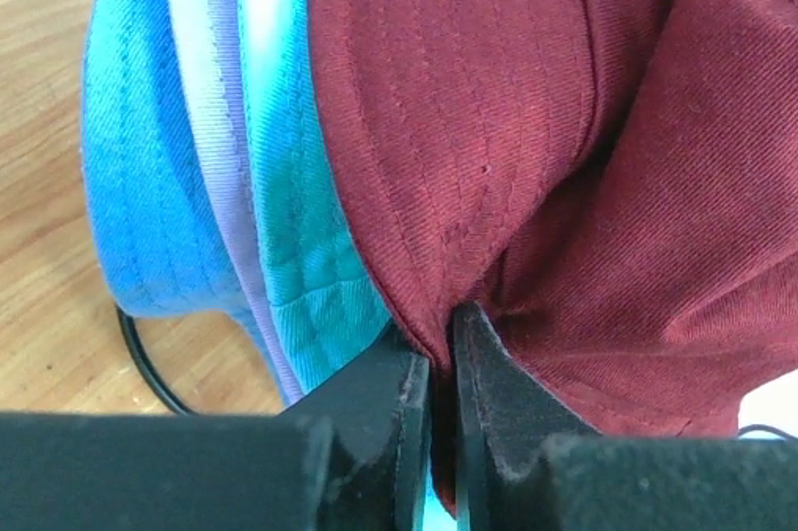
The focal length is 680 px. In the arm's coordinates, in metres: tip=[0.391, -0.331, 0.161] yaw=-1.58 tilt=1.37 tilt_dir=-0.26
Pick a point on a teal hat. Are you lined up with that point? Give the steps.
Teal hat: at (314, 255)
Where the gripper would land if lowered straight down: (439, 310)
Gap right in the image ≈ -0.038 m
Gap up in the image ≈ 0.002 m
Image right, in the arm's axes = (cos(yaw), sin(yaw)) = (cos(-1.58), sin(-1.58)) = (-0.009, -1.000)
Image up, in the arm's axes = (-sin(yaw), cos(yaw)) = (1.000, -0.009)
Move = gap right × image right + gap up × image up = -0.038 × (-0.009, -1.000) + 0.002 × (1.000, -0.009) = (0.002, 0.038) m
New position = tip + move = (0.391, -0.331) + (0.002, 0.038) = (0.393, -0.293) m
Length of the move = √(0.002² + 0.038²) = 0.038 m
Lined up (within 0.02 m)? 0.038 ≥ 0.02, so no
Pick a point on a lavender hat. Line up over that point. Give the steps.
Lavender hat: at (217, 157)
Where the gripper would land if lowered straight down: (439, 310)
Gap right in the image ≈ -0.055 m
Gap up in the image ≈ 0.016 m
Image right, in the arm's axes = (cos(yaw), sin(yaw)) = (cos(-1.58), sin(-1.58)) = (-0.009, -1.000)
Image up, in the arm's axes = (-sin(yaw), cos(yaw)) = (1.000, -0.009)
Move = gap right × image right + gap up × image up = -0.055 × (-0.009, -1.000) + 0.016 × (1.000, -0.009) = (0.016, 0.055) m
New position = tip + move = (0.391, -0.331) + (0.016, 0.055) = (0.407, -0.276) m
Length of the move = √(0.016² + 0.055²) = 0.057 m
Already lined up (within 0.02 m)? 0.057 ≥ 0.02, so no
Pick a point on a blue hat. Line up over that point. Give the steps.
Blue hat: at (135, 143)
Where the gripper would land if lowered straight down: (439, 310)
Gap right in the image ≈ -0.062 m
Gap up in the image ≈ 0.022 m
Image right, in the arm's axes = (cos(yaw), sin(yaw)) = (cos(-1.58), sin(-1.58)) = (-0.009, -1.000)
Image up, in the arm's axes = (-sin(yaw), cos(yaw)) = (1.000, -0.009)
Move = gap right × image right + gap up × image up = -0.062 × (-0.009, -1.000) + 0.022 × (1.000, -0.009) = (0.023, 0.062) m
New position = tip + move = (0.391, -0.331) + (0.023, 0.062) = (0.414, -0.269) m
Length of the move = √(0.023² + 0.062²) = 0.066 m
Already lined up (within 0.02 m)? 0.066 ≥ 0.02, so no
